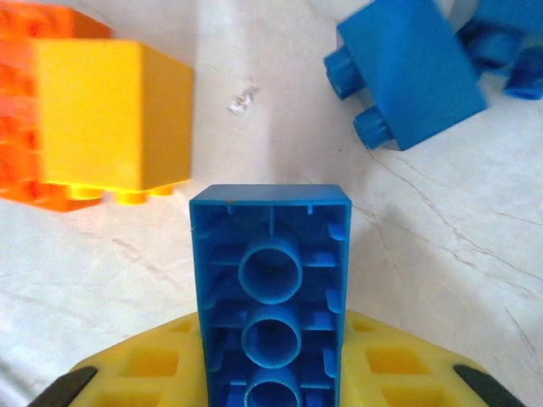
I need to know which of the spot at (177,20) and the spot at (104,270) is farther from the camera.
=> spot at (104,270)
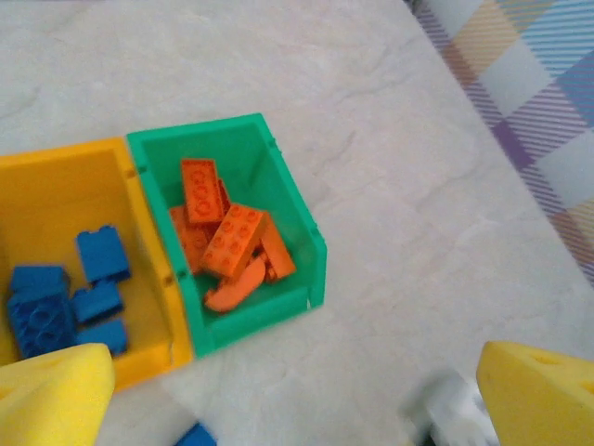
I need to know which of the spot at (223,321) and the spot at (575,308) is farther from the camera.
=> spot at (575,308)
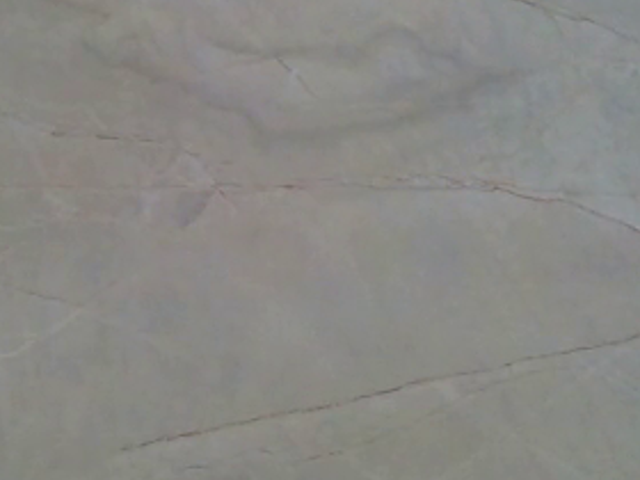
I need to know which of the spot at (275,446) and the spot at (268,12) is farther from the camera.
=> spot at (268,12)
